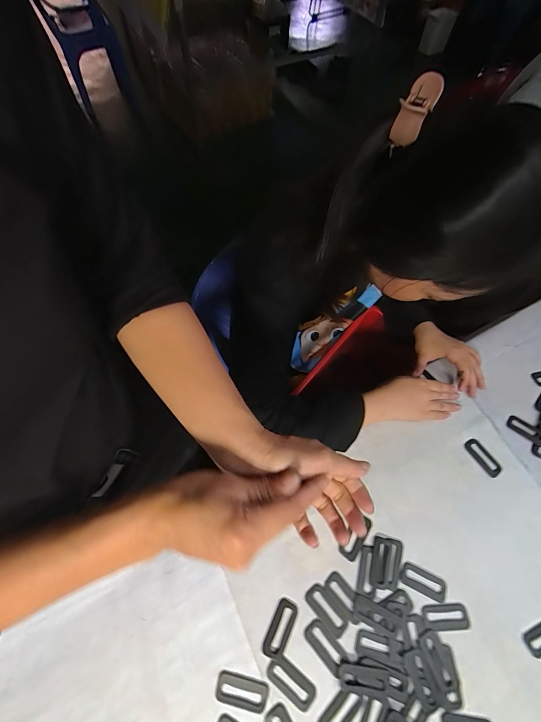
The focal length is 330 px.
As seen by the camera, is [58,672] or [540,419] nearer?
[58,672]

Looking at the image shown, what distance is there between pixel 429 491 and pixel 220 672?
354 mm

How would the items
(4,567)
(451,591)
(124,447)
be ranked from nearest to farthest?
(4,567), (124,447), (451,591)

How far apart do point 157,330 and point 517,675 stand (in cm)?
58.1

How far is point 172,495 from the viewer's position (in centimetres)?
22.7

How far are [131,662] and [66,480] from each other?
0.953ft

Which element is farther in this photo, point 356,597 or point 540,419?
point 540,419

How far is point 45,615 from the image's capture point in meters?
0.404

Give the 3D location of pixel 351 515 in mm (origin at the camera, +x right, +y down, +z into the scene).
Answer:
(74, 141, 302)

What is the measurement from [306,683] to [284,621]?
0.064 m

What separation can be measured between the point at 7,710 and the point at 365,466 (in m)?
0.486

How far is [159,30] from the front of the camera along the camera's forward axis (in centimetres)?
162.3

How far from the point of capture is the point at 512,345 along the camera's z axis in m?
0.621

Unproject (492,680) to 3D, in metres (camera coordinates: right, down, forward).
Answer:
(0.267, 0.384, 0.398)

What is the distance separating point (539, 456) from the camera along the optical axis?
52.6 cm

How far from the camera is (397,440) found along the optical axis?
1.698ft

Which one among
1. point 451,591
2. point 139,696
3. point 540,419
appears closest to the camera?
point 139,696

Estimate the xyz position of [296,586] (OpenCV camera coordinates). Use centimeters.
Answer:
(3.4, 29.3, 43.0)

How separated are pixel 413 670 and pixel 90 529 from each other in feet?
1.400

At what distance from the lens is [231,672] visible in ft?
1.279

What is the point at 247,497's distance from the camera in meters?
0.235

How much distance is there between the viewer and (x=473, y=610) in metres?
0.427

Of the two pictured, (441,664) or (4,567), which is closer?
(4,567)
